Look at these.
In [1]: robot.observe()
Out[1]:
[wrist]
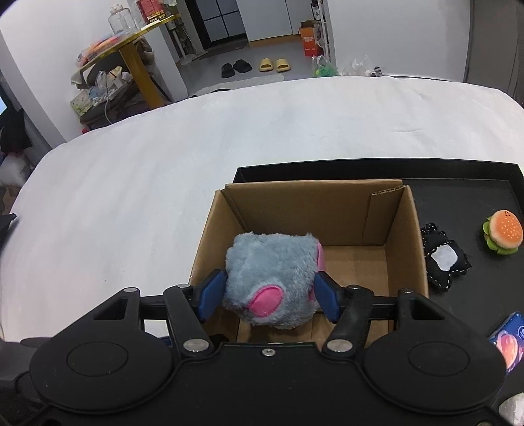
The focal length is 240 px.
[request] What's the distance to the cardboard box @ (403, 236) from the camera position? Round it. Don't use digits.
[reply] Seventeen centimetres.
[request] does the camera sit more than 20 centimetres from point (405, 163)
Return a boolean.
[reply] True
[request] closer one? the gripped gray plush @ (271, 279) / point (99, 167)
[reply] The gripped gray plush @ (271, 279).
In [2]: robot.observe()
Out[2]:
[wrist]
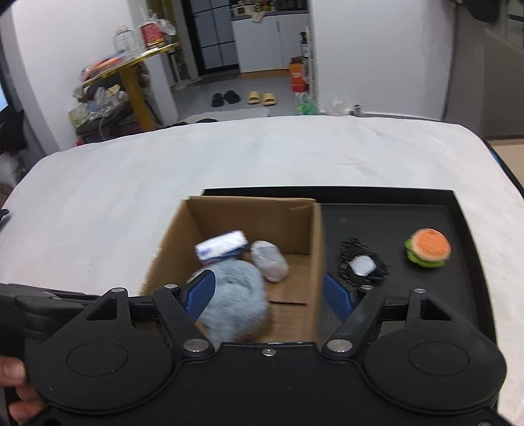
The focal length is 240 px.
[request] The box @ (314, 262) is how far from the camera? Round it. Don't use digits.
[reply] Twenty centimetres.
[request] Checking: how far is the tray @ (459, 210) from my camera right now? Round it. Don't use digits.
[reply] Twenty-nine centimetres.
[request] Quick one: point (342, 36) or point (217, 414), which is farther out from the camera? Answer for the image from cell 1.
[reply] Point (342, 36).
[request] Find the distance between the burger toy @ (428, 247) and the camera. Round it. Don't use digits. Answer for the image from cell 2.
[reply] Twenty-six centimetres.
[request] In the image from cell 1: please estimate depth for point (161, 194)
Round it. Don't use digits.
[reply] Thirty-eight centimetres.
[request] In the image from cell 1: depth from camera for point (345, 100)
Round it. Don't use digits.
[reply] Forty-three centimetres.
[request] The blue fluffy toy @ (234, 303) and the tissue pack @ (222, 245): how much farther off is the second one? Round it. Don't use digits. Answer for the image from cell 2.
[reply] Four centimetres.
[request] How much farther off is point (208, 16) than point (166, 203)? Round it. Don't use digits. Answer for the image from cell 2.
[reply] One hundred eighty centimetres.
